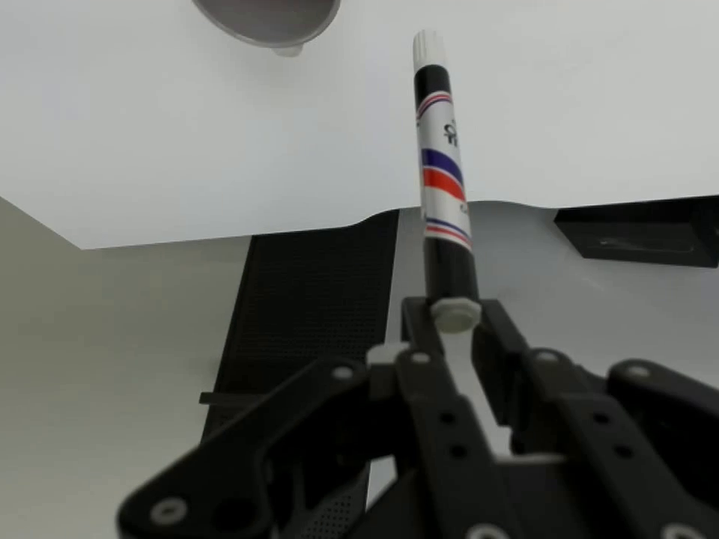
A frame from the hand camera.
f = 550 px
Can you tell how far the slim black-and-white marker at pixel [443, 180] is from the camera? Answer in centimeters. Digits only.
18

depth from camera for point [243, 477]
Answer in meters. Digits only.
0.09

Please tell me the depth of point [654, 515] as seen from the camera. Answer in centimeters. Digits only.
7

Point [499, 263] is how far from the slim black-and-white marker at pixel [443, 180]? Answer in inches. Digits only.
32

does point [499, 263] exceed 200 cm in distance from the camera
No

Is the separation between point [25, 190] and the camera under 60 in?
Yes

